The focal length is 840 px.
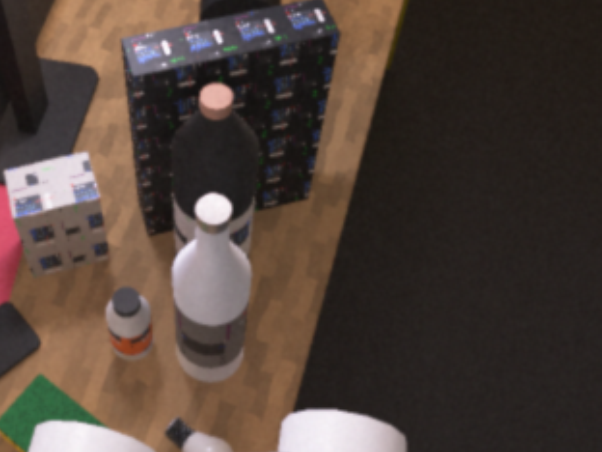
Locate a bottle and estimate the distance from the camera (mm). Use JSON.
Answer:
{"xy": [130, 323], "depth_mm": 887}

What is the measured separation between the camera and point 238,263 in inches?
31.04

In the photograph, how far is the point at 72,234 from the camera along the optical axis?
941 millimetres

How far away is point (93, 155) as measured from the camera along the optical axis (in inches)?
43.07

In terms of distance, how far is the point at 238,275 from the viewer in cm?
79.1

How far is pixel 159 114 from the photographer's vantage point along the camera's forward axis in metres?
0.84

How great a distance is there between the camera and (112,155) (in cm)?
109.7

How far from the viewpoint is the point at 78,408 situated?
2.904 feet

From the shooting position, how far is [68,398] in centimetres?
88.9
